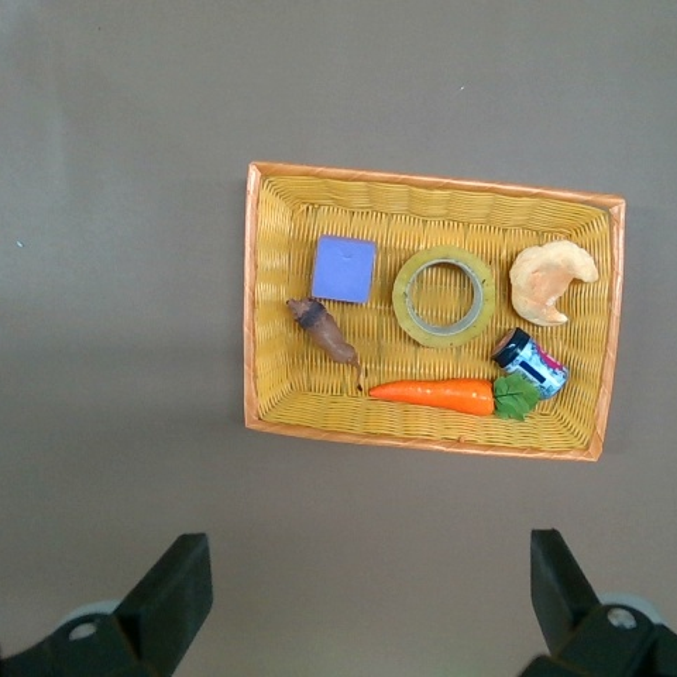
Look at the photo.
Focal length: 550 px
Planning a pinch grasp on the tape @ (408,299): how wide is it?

Best guess: 113 mm.

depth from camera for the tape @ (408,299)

602 mm, roughly.

